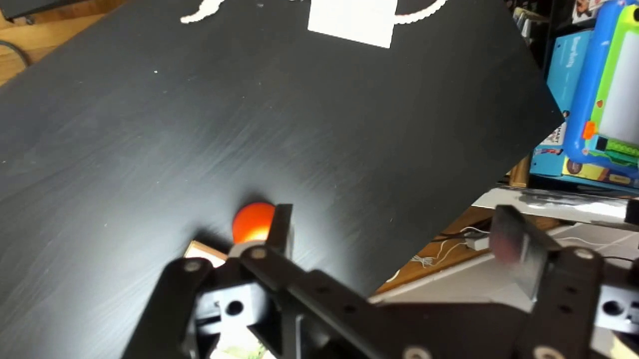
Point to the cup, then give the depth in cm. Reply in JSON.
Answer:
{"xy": [251, 221], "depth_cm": 50.6}

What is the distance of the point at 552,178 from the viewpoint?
78.0 centimetres

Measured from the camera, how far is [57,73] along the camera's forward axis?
0.461 metres

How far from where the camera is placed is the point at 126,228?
1.651 feet

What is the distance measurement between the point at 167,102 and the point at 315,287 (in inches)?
18.66

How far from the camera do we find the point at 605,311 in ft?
0.372

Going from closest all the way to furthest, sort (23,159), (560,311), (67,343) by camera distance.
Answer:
(560,311), (23,159), (67,343)

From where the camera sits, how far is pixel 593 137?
70.2 centimetres

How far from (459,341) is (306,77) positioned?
499mm

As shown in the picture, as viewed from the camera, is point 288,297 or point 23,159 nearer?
point 288,297

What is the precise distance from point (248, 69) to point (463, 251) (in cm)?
103.1

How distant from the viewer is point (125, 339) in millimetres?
521

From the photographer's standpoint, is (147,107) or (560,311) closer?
(560,311)

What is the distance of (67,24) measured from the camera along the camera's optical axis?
1.015 meters

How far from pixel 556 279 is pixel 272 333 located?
7.9 centimetres

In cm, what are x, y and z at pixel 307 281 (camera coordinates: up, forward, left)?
(-2.6, 9.4, 0.4)

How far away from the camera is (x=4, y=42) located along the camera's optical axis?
98.9cm

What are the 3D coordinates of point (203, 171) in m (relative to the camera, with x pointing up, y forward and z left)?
(0.013, 0.520, 0.169)
